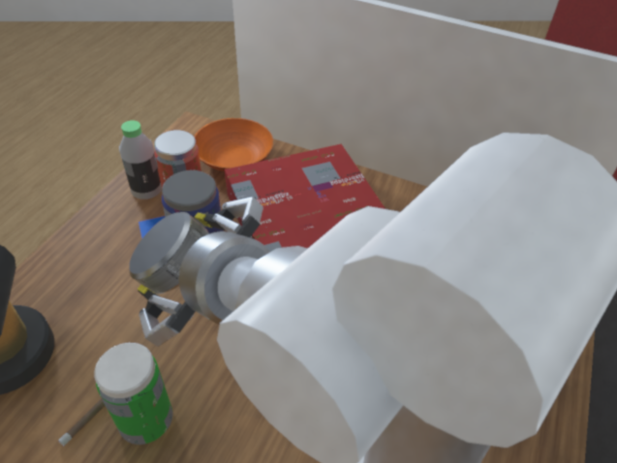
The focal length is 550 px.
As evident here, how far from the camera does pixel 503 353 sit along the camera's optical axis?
21.0 centimetres

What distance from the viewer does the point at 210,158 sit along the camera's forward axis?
3.511ft

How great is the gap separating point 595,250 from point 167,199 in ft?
2.185

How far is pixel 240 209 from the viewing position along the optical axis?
0.535 m

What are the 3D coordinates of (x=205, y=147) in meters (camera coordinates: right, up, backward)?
(-0.201, 0.165, -1.078)

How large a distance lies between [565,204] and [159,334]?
0.356m

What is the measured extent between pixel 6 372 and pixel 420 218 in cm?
67.9

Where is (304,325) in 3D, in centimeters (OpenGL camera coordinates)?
(-0.2, -4.9, -28.4)

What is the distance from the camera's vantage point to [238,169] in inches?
38.05

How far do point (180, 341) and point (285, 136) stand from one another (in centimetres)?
77.0

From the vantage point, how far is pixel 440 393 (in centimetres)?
25.8

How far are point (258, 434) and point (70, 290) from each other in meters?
0.375

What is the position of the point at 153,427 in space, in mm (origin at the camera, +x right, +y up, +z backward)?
(-187, -236, -680)

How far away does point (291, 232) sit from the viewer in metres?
0.868

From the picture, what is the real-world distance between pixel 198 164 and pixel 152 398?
0.409m

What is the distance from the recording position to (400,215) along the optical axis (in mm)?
269

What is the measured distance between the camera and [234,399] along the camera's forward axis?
2.449 feet

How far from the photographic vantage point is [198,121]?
1.161m
